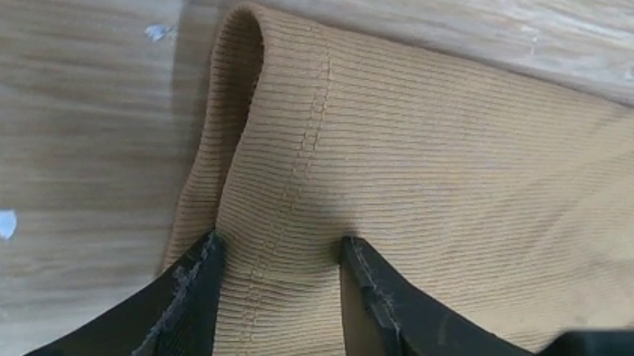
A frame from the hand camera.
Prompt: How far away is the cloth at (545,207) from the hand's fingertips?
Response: 11.0 centimeters.

